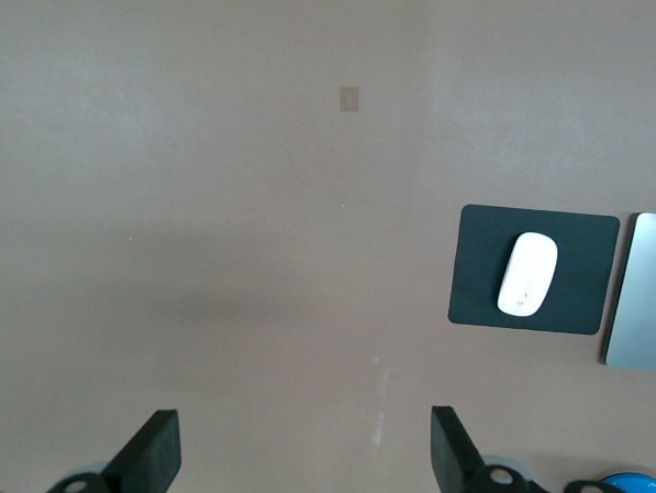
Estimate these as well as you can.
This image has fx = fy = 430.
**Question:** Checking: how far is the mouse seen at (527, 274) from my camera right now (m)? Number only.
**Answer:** 0.538

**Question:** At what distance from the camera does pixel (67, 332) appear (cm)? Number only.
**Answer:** 61.0

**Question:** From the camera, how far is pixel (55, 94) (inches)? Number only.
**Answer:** 21.9

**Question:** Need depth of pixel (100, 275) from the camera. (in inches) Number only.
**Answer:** 23.4

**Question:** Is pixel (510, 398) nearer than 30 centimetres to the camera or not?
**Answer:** No.

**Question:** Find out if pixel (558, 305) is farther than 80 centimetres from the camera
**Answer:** No.

